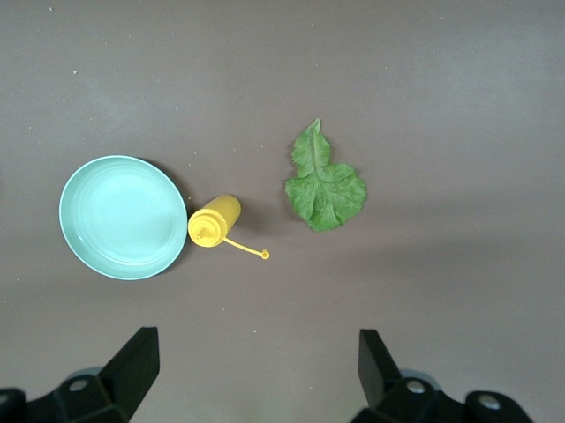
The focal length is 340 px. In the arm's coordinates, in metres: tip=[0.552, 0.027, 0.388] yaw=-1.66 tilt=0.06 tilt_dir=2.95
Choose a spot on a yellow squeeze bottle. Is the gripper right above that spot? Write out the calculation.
Yellow squeeze bottle: at (210, 224)
Spot straight below the gripper: (277, 207)
Offset right in the image ≈ -0.075 m
Offset up in the image ≈ 0.005 m (as if seen from straight overhead; perspective puts the point's pixel below the landing spot)
Image right, in the arm's axes = (cos(yaw), sin(yaw)) = (cos(-1.66), sin(-1.66)) = (-0.089, -0.996)
Image up, in the arm's axes = (-sin(yaw), cos(yaw)) = (0.996, -0.089)
Move = offset right · image right + offset up · image up = -0.075 · (-0.089, -0.996) + 0.005 · (0.996, -0.089) = (0.012, 0.074) m
New position = tip + move = (0.552, 0.027) + (0.012, 0.074) = (0.564, 0.101) m
Distance to move = √(0.012² + 0.074²) = 0.075 m
Lined up (within 0.02 m)? 0.075 ≥ 0.02, so no
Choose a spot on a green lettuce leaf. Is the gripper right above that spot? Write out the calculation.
Green lettuce leaf: at (327, 193)
Spot straight below the gripper: (277, 207)
Offset right in the image ≈ 0.078 m
Offset up in the image ≈ 0.023 m
Image right, in the arm's axes = (cos(yaw), sin(yaw)) = (cos(-1.66), sin(-1.66)) = (-0.089, -0.996)
Image up, in the arm's axes = (-sin(yaw), cos(yaw)) = (0.996, -0.089)
Move = offset right · image right + offset up · image up = 0.078 · (-0.089, -0.996) + 0.023 · (0.996, -0.089) = (0.016, -0.080) m
New position = tip + move = (0.552, 0.027) + (0.016, -0.080) = (0.568, -0.053) m
Distance to move = √(0.016² + (-0.080)²) = 0.082 m
Lined up (within 0.02 m)? 0.082 ≥ 0.02, so no
